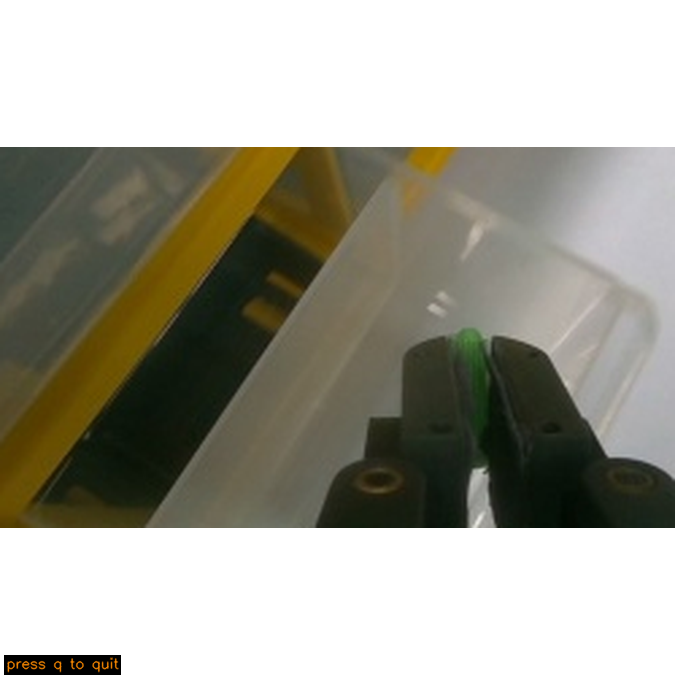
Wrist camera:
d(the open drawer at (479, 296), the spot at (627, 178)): 9.0cm
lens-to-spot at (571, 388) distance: 22.5cm
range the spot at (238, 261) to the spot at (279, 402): 6.0cm
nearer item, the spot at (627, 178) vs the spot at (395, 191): the spot at (395, 191)
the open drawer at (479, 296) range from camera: 24.2cm
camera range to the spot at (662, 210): 24.4cm
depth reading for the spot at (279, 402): 22.2cm
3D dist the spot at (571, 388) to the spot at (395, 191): 11.7cm
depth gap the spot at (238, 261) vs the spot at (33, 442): 11.5cm
